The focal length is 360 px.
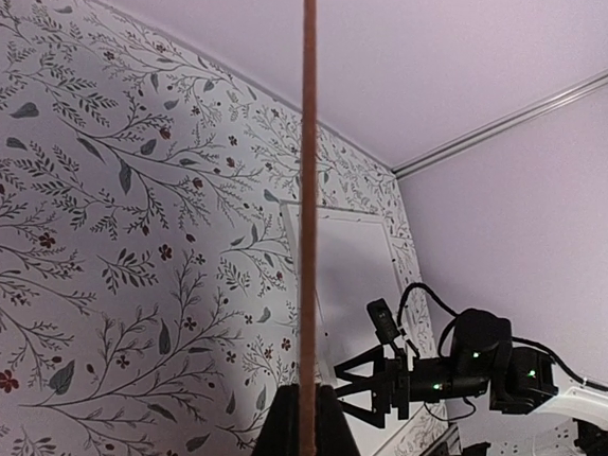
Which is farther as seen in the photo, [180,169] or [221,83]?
[221,83]

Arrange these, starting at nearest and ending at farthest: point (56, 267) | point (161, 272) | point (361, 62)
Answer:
point (56, 267)
point (161, 272)
point (361, 62)

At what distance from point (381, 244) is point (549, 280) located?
0.44m

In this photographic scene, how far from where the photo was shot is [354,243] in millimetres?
682

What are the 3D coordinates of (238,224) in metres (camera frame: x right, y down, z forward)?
(-0.084, -0.005, 0.461)

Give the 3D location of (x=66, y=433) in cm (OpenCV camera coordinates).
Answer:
(-19.3, 16.8, 21.7)

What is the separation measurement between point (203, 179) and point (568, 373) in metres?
0.55

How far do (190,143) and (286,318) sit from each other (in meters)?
0.26

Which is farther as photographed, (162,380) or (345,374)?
(345,374)

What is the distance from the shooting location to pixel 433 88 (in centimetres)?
71.2

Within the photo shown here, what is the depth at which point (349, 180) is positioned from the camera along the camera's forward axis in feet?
2.47

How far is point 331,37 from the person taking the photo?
1.800 ft

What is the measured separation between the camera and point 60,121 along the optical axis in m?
0.30

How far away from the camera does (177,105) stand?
0.44 m

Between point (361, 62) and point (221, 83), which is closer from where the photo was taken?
point (221, 83)

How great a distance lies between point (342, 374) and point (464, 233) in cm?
59.8

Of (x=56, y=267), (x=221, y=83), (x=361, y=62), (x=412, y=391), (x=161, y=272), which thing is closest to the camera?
(x=56, y=267)

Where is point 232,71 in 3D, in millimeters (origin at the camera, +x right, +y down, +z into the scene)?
(-120, -261, 558)

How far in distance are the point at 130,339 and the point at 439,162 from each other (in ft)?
3.05

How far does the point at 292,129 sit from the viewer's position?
0.64 metres

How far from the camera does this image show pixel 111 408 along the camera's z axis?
258mm

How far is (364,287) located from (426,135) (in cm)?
47.6

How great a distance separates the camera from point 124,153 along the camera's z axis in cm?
35.5
